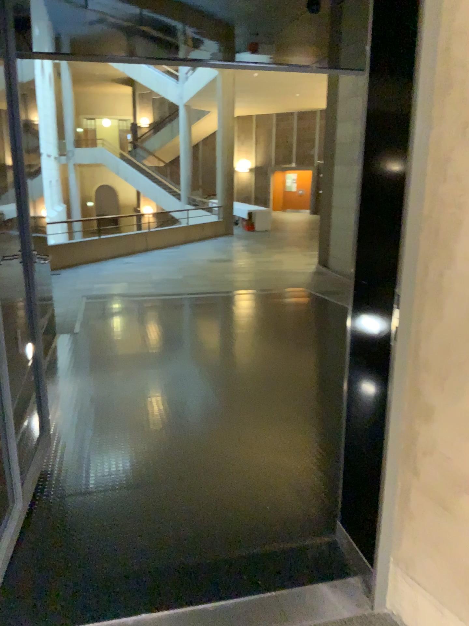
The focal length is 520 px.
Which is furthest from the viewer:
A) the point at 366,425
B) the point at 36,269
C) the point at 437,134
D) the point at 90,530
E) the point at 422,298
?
the point at 36,269

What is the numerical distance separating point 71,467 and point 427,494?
1.90 metres

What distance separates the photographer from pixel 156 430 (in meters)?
3.20

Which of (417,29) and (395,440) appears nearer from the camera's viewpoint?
(417,29)

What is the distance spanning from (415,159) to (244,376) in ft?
9.11

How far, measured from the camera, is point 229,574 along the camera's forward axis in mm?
1955

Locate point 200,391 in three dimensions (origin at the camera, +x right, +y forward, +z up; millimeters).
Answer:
(-242, 3805, -620)

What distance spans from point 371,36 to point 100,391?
9.96 ft

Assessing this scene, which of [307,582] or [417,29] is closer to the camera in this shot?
[417,29]

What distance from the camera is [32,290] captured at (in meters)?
2.68

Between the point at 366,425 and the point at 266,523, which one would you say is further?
the point at 266,523

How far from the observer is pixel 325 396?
3.66m

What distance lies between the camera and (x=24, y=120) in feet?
8.25

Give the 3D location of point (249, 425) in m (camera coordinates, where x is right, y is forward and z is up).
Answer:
(0.10, 3.26, -0.75)

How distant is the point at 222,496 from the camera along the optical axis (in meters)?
2.48

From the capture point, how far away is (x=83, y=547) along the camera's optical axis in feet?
6.93

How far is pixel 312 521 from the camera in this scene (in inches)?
89.6

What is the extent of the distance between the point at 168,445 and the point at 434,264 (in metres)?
2.03

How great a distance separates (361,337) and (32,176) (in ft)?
5.88

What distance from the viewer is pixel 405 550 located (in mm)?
1686

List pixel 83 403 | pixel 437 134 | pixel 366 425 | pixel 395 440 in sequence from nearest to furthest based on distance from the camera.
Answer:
pixel 437 134 < pixel 395 440 < pixel 366 425 < pixel 83 403

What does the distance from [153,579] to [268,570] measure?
43cm

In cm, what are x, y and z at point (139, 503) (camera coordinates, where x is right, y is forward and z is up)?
(-44, 242, -92)
